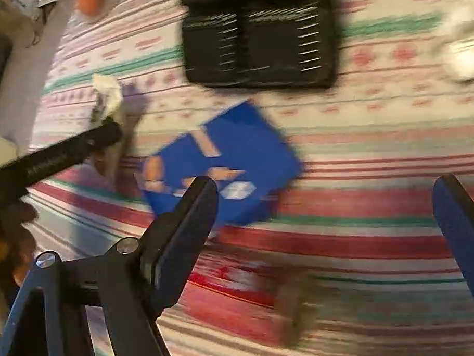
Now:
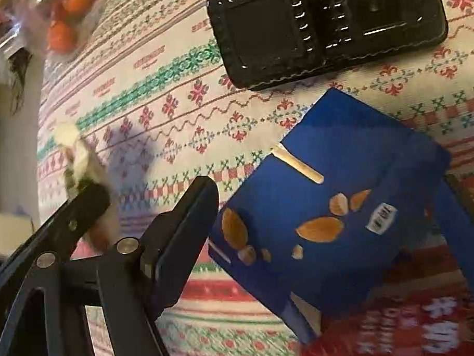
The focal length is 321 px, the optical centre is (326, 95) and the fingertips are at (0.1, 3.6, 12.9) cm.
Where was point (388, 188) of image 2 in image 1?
[251, 175]
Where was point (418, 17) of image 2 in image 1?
[300, 66]
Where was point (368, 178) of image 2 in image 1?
[245, 165]
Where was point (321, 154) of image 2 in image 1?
[222, 141]
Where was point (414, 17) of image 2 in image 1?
[298, 65]
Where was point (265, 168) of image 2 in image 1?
[184, 138]
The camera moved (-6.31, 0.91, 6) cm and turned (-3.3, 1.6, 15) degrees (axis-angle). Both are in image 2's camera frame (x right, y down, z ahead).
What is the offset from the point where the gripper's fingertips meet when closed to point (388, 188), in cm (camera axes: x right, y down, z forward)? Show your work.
Same point in image 1: (251, 175)
Lens distortion: small
With the camera's turn undone = (251, 175) rotated by (3.3, -1.6, -15) degrees = (263, 174)
Disparity in x = 263 − 388 = -125 px
Pixels from centre = 263 − 326 = -63 px
Depth = (focal length × move right − pixels from centre × move ahead) / disparity = (321 × (-6.31) − (-63) × 6) / (-125) = (-2025.51 − (-378)) / (-125) = -1647.51 / (-125) = 13.2 cm
Right of the camera ≈ 2.7 cm
Down from the camera ≈ 4.0 cm
Offset = (right, down, depth) − fingertips = (2.7, 4.0, 13.2) − (0.1, 3.6, 12.9) = (2.6, 0.4, 0.3) cm
Between the fingers? maybe
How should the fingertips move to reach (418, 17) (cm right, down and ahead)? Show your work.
Same point in image 1: (300, 66)
Lens distortion: small
With the camera's turn undone = (300, 66) rotated by (3.3, -1.6, -15) degrees = (282, 56)
Disparity in x = 282 − 418 = -136 px
Pixels from centre = 282 − 326 = -44 px
Depth = (focal length × move right − pixels from centre × move ahead) / disparity = (321 × (-6.31) − (-44) × 6) / (-136) = (-2025.51 − (-264)) / (-136) = -1761.51 / (-136) = 13.0 cm
Right of the camera ≈ 3.9 cm
Down from the camera ≈ -3.3 cm
Offset = (right, down, depth) − fingertips = (3.9, -3.3, 13.0) − (0.1, 3.6, 12.9) = (3.8, -6.9, 0.1) cm
Between the fingers? no
